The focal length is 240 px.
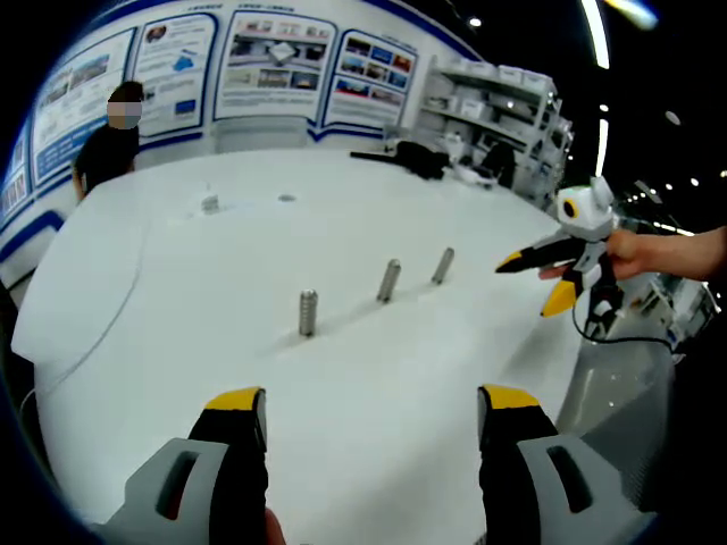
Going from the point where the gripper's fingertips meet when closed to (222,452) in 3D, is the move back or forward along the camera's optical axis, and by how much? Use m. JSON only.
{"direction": "back", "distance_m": 0.063}

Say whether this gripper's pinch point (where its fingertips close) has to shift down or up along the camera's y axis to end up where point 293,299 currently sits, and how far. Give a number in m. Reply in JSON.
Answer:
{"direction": "up", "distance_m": 0.035}

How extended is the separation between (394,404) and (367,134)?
2.621m

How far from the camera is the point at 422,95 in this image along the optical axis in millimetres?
2172

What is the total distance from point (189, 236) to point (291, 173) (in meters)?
0.400

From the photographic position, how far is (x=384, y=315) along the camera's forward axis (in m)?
0.276

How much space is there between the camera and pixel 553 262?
250mm

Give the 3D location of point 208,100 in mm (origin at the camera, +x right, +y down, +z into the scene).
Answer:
(-1230, -1373, 1163)

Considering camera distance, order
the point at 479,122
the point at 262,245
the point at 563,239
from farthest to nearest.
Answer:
the point at 479,122 > the point at 262,245 > the point at 563,239

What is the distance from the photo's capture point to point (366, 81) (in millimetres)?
1782

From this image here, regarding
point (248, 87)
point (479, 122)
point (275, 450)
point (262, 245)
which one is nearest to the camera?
point (275, 450)

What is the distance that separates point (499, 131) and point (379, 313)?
92.86 inches

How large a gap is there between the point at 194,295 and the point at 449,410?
11.76 inches

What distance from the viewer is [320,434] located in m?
0.158

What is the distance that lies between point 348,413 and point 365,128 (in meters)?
2.612

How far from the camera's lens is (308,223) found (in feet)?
1.328

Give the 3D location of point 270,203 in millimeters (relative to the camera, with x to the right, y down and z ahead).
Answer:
(-194, -149, 440)

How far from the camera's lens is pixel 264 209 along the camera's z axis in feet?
1.362

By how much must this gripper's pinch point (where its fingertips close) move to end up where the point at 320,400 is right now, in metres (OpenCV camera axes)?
(-0.043, 0.044, 0.066)

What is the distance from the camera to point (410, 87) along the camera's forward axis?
2.046 meters

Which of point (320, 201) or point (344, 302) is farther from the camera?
point (320, 201)

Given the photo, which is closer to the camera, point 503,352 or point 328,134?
point 503,352

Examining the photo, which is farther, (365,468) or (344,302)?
(344,302)

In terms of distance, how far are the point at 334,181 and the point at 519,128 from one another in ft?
12.631

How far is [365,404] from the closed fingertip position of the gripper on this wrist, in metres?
0.087

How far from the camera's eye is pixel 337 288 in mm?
293

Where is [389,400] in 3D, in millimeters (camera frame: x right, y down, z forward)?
(19, 108, 194)
